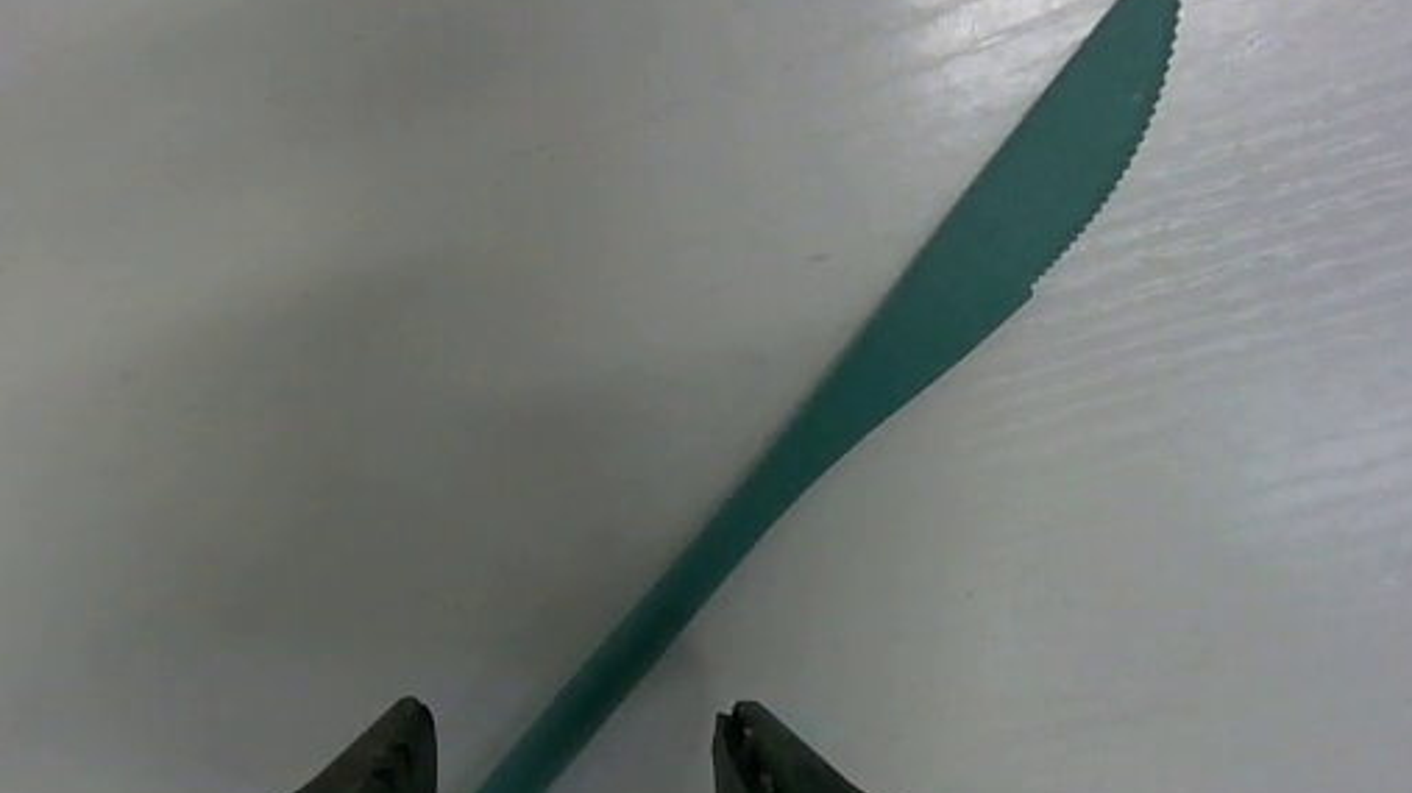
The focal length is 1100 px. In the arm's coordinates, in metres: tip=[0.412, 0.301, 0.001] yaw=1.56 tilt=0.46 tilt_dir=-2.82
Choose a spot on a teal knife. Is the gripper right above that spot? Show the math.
Teal knife: at (1062, 159)
Going straight down, the gripper lands at: (591, 672)
Gap right in the picture ≈ 0.055 m
Gap up in the picture ≈ 0.071 m
Picture right, in the arm's axes = (cos(yaw), sin(yaw)) = (cos(1.56), sin(1.56)) = (0.011, 1.000)
Picture up, in the arm's axes = (-sin(yaw), cos(yaw)) = (-1.000, 0.011)
Move = gap right · picture right + gap up · picture up = 0.055 · (0.011, 1.000) + 0.071 · (-1.000, 0.011) = (-0.070, 0.056) m
New position = tip + move = (0.412, 0.301) + (-0.070, 0.056) = (0.342, 0.357) m
Distance to move = √((-0.070)² + 0.056²) = 0.090 m
Lined up (within 0.02 m)? 0.090 ≥ 0.02, so no
